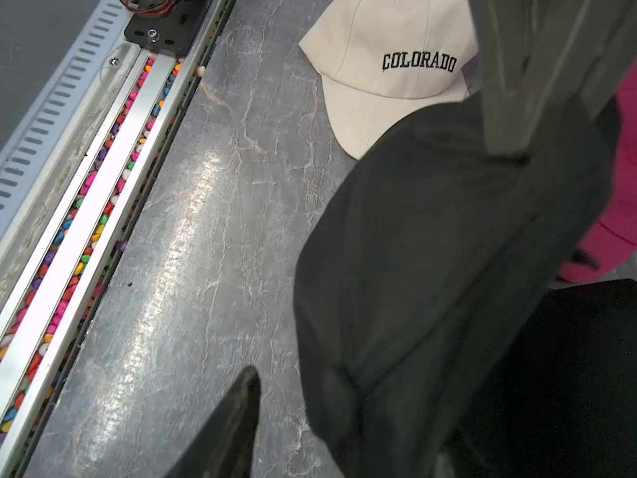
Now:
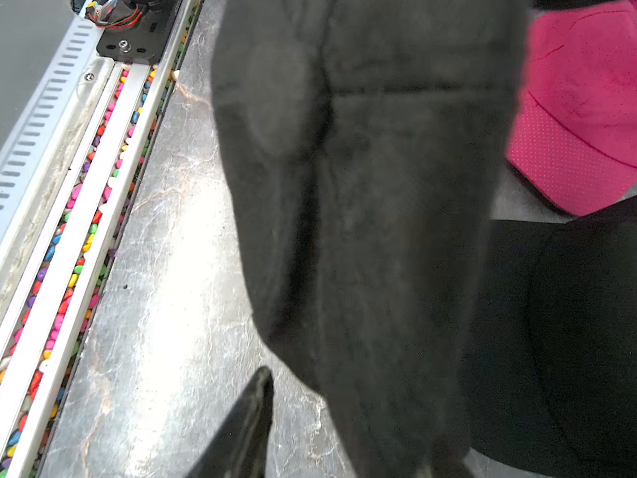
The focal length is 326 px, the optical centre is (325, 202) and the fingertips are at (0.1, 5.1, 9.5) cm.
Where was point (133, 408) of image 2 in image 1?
[126, 404]
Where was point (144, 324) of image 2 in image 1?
[145, 324]
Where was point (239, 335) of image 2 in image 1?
[234, 348]
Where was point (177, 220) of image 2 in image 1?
[187, 226]
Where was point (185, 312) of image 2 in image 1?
[184, 318]
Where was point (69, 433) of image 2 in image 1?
[63, 419]
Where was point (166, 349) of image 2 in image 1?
[163, 351]
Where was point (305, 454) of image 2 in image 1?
[283, 471]
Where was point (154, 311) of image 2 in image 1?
[155, 312]
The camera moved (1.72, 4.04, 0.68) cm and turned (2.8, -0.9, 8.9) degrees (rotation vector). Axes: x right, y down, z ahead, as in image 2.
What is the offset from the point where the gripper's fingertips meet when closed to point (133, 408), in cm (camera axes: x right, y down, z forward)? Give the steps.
Same point in image 1: (126, 404)
Lens distortion: small
Without the rotation = (126, 404) rotated by (-2.8, 0.9, -8.9) degrees = (162, 454)
Shift in y = 454 - 408 = 46 px
Pixels from centre = 454 - 202 = 252 px
Depth = (focal length × move down - pixels from centre × move ahead) / shift = (326 × 4.04 - 252 × 0.68) / 46 = (1317.04 - 171.36) / 46 = 1145.68 / 46 = 24.9 cm
Right of the camera ≈ -14.7 cm
Down from the camera ≈ 14.7 cm
From the fingertips = (right, down, depth) - fingertips = (-14.7, 14.7, 24.9) - (0.1, 5.1, 9.5) = (-14.8, 9.6, 15.4) cm
Between the fingers? no
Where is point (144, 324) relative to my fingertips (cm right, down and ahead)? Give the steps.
Same point in image 1: (145, 324)
Lens distortion: small
Without the rotation = (145, 324) rotated by (-2.8, 0.9, -8.9) degrees = (170, 368)
Shift in y = 368 - 324 = 44 px
Pixels from centre = 368 - 202 = 166 px
Depth = (focal length × move down - pixels from centre × move ahead) / shift = (326 × 4.04 - 166 × 0.68) / 44 = (1317.04 - 112.88) / 44 = 1204.16 / 44 = 27.4 cm
Right of the camera ≈ -15.2 cm
Down from the camera ≈ 9.6 cm
From the fingertips = (right, down, depth) - fingertips = (-15.2, 9.6, 27.4) - (0.1, 5.1, 9.5) = (-15.3, 4.5, 17.9) cm
Between the fingers? no
